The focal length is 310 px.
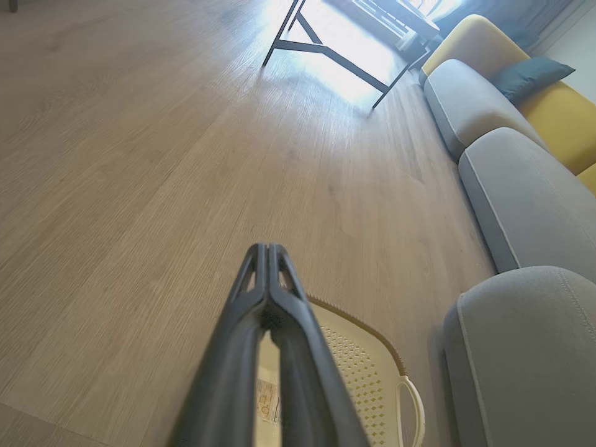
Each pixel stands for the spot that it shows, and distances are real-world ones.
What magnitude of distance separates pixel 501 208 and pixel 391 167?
47.0cm

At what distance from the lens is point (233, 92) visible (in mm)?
1048

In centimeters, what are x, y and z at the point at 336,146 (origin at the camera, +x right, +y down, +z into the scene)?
(14.7, -30.6, 119.5)

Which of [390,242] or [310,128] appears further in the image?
[310,128]

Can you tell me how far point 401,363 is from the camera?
50.2 cm

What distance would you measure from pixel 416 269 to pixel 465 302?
240 mm

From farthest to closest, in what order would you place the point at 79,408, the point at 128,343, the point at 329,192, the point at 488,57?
the point at 488,57 > the point at 329,192 > the point at 128,343 > the point at 79,408

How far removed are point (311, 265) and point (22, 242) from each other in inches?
22.52

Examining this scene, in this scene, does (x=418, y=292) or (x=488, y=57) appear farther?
(x=488, y=57)

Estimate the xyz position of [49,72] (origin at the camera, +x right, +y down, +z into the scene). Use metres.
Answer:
(-0.618, -0.378, 0.680)

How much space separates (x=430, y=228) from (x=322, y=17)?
2.121 m

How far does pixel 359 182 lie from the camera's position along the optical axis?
1.125 metres

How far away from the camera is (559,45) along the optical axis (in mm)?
2572

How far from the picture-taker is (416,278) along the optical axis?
950mm

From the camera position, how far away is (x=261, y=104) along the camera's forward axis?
43.32 inches

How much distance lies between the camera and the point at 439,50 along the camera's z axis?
2.541 meters

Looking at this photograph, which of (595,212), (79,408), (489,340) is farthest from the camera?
(595,212)

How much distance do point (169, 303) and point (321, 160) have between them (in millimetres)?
734

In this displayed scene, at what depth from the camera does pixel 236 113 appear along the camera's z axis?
0.981 m

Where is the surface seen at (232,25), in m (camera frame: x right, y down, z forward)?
(-0.315, -0.953, 1.391)

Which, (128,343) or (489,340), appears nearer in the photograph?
(128,343)

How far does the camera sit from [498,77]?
2369 mm

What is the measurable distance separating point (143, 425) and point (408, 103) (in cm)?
222.5
